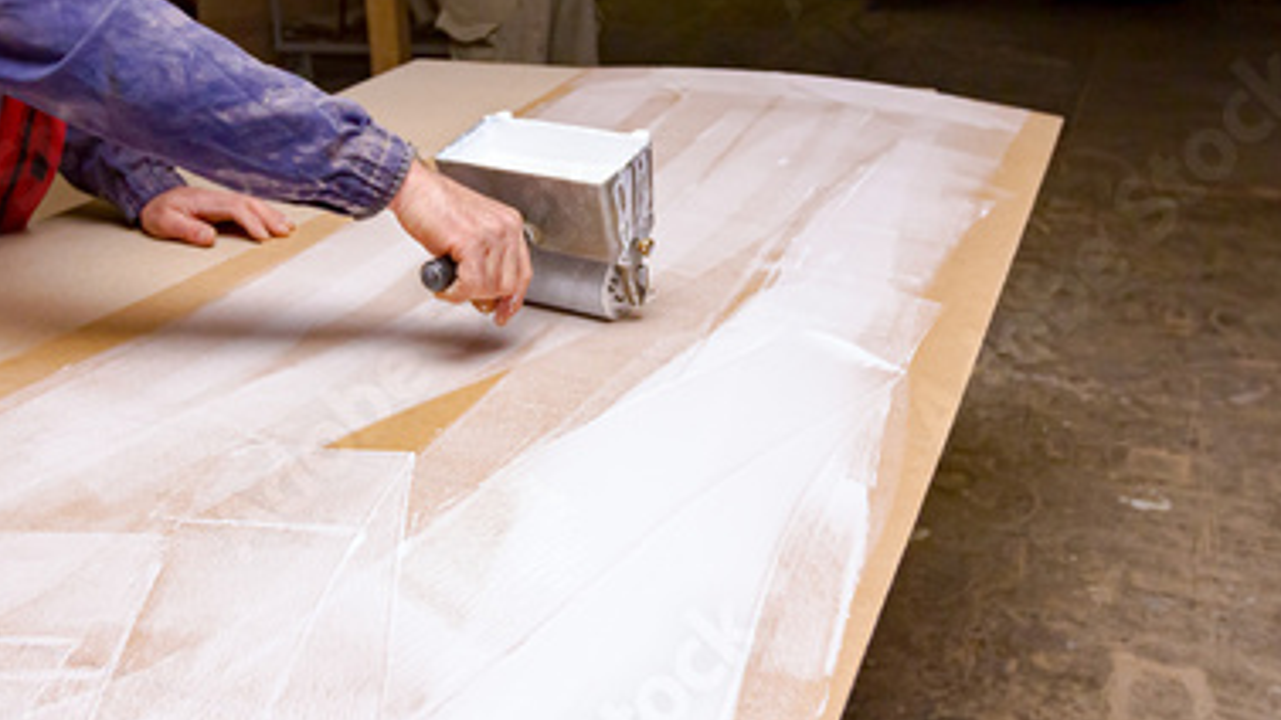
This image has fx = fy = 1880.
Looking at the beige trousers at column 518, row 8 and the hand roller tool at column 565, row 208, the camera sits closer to the hand roller tool.
